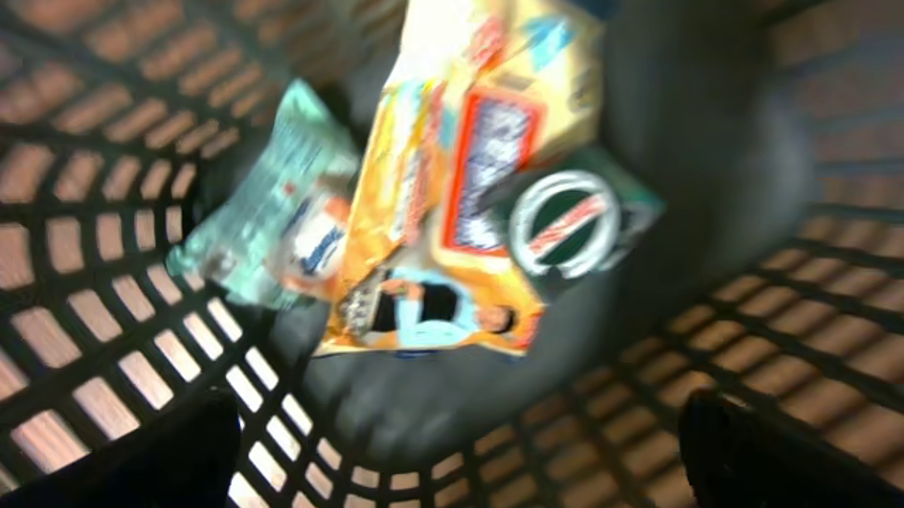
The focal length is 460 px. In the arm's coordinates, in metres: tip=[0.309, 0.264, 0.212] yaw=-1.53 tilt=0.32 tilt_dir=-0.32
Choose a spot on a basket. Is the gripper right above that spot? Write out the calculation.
Basket: pixel (754, 113)
Where the gripper would land: (421, 279)
Offset right in the picture ≈ 0.215 m
Offset up in the picture ≈ 0.092 m
Picture right, in the arm's axes = (cos(yaw), sin(yaw)) = (cos(-1.53), sin(-1.53)) = (0.041, -0.999)
Picture up, in the arm's axes = (-sin(yaw), cos(yaw)) = (0.999, 0.041)
Move = offset right × picture right + offset up × picture up = 0.215 × (0.041, -0.999) + 0.092 × (0.999, 0.041) = (0.101, -0.211) m
Goal = tip + move = (0.309, 0.264) + (0.101, -0.211) = (0.410, 0.053) m
Length of the move = √(0.101² + (-0.211)²) = 0.234 m
Lined up (within 0.02 m)? 0.234 ≥ 0.02, so no
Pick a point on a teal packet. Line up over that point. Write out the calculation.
Teal packet: pixel (308, 154)
Where the gripper would land: (421, 279)
Offset right in the picture ≈ -0.056 m
Offset up in the picture ≈ 0.061 m
Picture right, in the arm's axes = (cos(yaw), sin(yaw)) = (cos(-1.53), sin(-1.53)) = (0.041, -0.999)
Picture up, in the arm's axes = (-sin(yaw), cos(yaw)) = (0.999, 0.041)
Move = offset right × picture right + offset up × picture up = -0.056 × (0.041, -0.999) + 0.061 × (0.999, 0.041) = (0.059, 0.058) m
Goal = tip + move = (0.309, 0.264) + (0.059, 0.058) = (0.368, 0.322) m
Length of the move = √(0.059² + 0.058²) = 0.083 m
Lined up before moving (within 0.02 m)? 0.083 ≥ 0.02, so no
